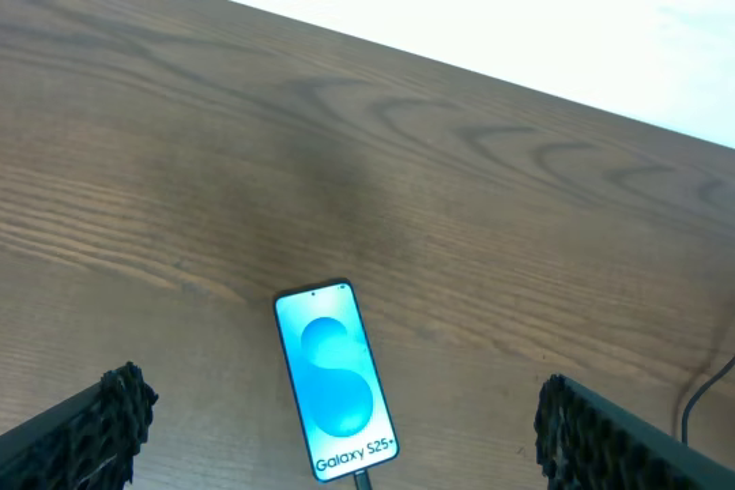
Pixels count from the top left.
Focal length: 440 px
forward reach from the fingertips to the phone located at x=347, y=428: 19.4 cm
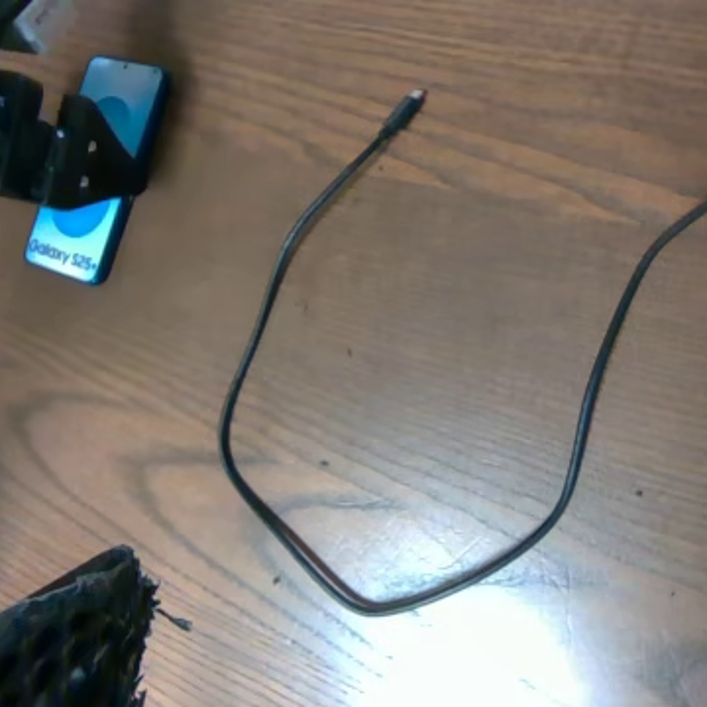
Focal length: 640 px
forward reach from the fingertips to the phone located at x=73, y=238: 35.2 cm
